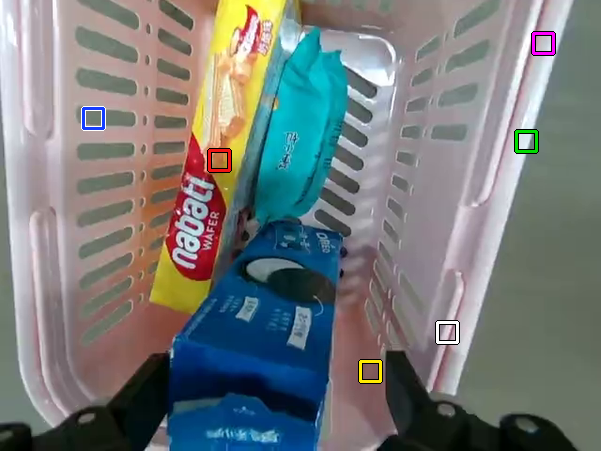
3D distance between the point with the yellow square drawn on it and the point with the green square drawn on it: 16.2 cm
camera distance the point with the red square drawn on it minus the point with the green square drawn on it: 6.5 cm
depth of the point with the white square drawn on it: 15.2 cm
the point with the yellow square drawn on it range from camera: 22.9 cm
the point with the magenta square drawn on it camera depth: 12.1 cm
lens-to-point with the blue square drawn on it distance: 17.3 cm
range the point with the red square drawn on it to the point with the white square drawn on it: 13.9 cm
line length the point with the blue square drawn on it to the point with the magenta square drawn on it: 18.9 cm
